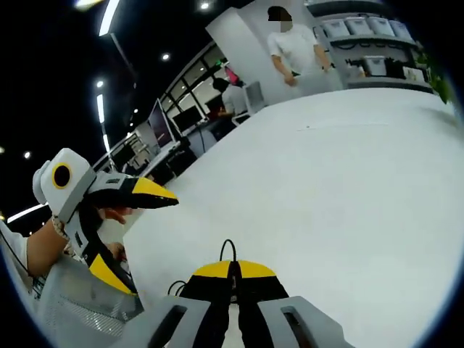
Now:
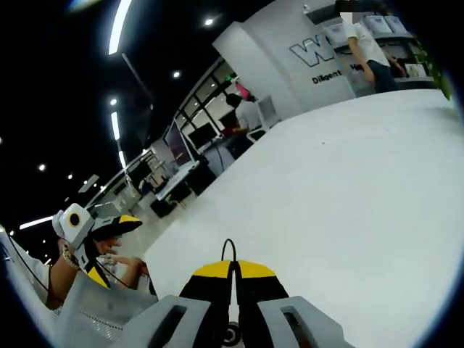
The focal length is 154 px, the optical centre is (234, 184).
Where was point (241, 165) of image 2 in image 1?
[225, 147]
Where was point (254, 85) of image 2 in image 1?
[244, 71]
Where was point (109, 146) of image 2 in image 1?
[94, 130]
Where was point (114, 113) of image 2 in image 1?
[100, 95]
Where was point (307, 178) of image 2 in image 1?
[291, 160]
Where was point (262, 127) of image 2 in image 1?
[247, 112]
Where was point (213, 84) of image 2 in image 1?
[202, 68]
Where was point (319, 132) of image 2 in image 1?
[306, 117]
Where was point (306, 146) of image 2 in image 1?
[292, 129]
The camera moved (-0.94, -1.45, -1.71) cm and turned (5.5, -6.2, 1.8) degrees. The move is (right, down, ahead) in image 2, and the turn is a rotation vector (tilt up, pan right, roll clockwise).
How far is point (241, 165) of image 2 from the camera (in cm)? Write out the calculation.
In image 1: (225, 147)
Lens distortion: small
Without the rotation = (225, 147) rotated by (-5.5, 6.2, -1.8) degrees = (241, 162)
Disparity in y = 162 - 165 = -3 px, too small to triangulate
Depth by eye ≈ 68.4 cm
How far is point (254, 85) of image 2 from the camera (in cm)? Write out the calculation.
In image 1: (244, 71)
Lens distortion: too large to triangulate
Depth by eye ≈ 207.0 cm
